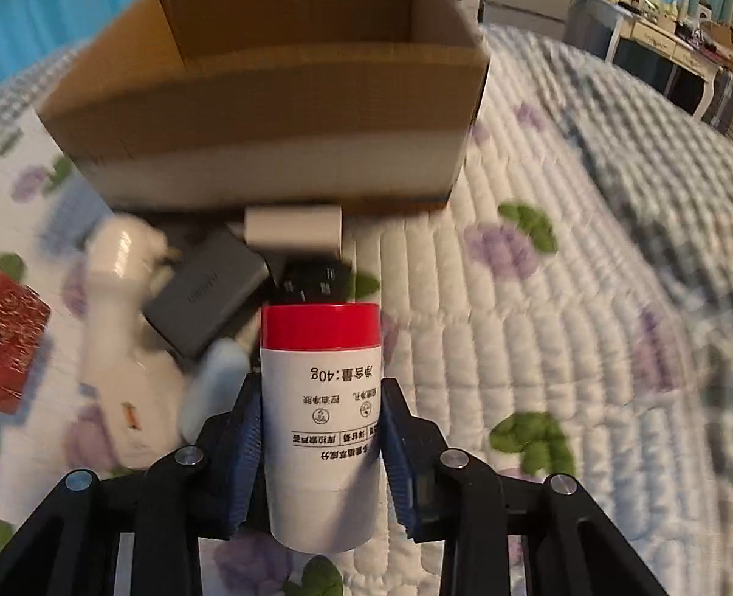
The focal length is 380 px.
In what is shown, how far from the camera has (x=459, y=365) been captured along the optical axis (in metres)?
0.170

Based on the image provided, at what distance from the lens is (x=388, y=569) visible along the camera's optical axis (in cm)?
13.1

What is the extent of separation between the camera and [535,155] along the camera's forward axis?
249mm

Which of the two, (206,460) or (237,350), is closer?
(206,460)

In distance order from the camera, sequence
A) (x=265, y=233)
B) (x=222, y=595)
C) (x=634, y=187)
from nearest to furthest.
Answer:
1. (x=222, y=595)
2. (x=265, y=233)
3. (x=634, y=187)

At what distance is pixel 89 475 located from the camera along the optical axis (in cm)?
5.7

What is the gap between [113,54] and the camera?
163mm

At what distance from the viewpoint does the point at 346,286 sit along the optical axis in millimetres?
203

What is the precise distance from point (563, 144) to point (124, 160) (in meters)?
0.306

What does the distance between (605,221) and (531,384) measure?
0.127 m

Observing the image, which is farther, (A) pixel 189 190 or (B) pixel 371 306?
(A) pixel 189 190

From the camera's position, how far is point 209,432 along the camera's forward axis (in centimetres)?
8.2

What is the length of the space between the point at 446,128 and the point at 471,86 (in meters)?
0.025

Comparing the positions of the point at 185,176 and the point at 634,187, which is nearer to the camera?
the point at 185,176

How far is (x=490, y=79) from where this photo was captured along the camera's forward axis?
0.299m

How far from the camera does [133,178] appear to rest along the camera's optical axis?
6.38 inches

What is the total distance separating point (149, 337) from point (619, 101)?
454 mm

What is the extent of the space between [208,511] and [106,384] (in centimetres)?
11.0

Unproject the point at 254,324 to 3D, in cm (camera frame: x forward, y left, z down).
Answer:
(19.8, 6.1, 1.5)

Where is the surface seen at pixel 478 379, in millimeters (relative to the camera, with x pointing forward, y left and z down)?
(165, -52, 37)

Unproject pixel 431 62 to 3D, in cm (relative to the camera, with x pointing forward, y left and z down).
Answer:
(12.3, -2.8, -9.0)

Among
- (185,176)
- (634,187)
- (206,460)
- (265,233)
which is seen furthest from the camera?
(634,187)

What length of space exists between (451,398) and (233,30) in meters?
0.319
